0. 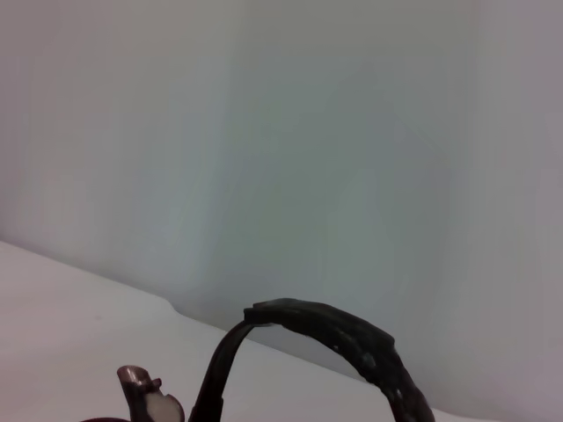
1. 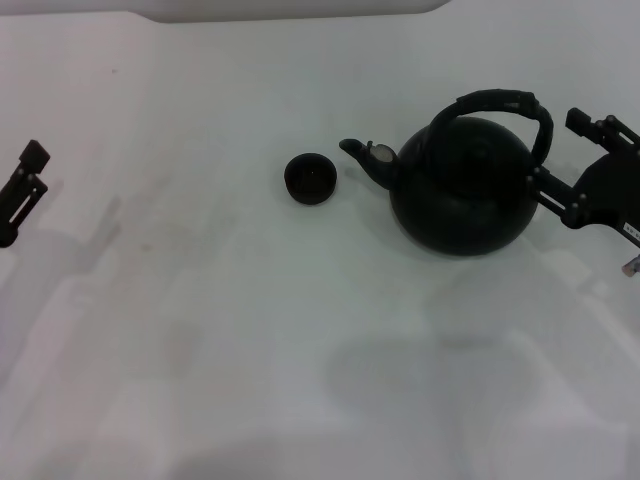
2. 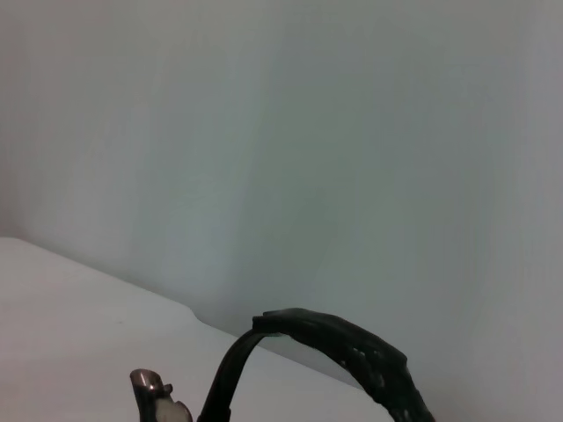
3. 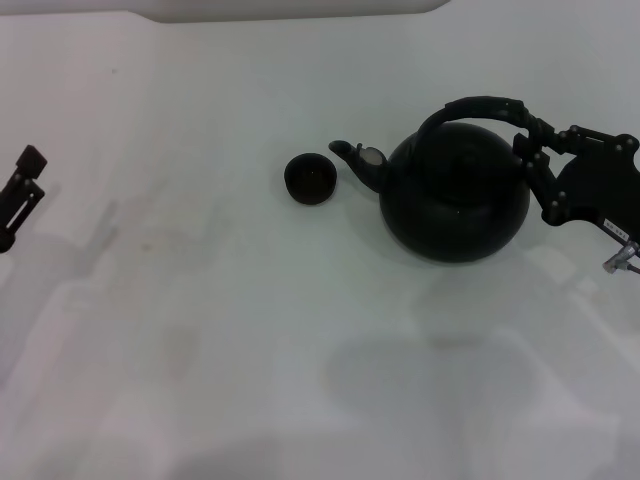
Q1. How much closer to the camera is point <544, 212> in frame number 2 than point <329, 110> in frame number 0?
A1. 0.092 m

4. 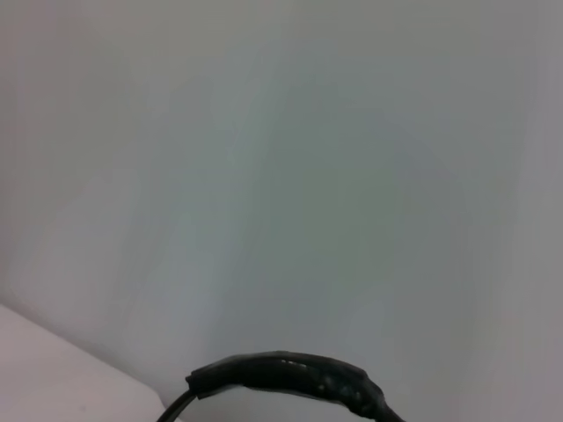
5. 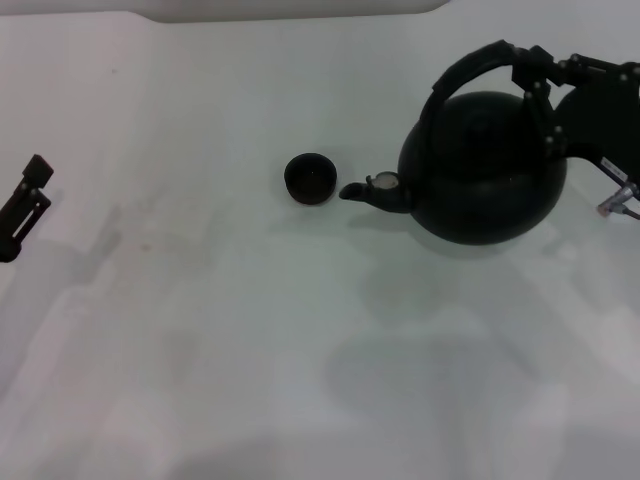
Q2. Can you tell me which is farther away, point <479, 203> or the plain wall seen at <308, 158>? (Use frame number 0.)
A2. the plain wall seen at <308, 158>

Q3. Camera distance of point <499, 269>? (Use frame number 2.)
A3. 0.458 m

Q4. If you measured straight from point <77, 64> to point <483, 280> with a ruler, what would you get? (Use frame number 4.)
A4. 0.591 m

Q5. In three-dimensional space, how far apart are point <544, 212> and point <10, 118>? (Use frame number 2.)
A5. 0.784 m

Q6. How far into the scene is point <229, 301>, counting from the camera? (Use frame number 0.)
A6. 0.622 m

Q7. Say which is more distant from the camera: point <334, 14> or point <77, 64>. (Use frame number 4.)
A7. point <77, 64>

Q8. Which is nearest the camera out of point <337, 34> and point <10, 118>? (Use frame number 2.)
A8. point <337, 34>

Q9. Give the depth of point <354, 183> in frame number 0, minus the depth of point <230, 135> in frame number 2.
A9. -0.089 m

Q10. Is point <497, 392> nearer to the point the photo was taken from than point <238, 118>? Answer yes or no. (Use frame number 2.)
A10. yes

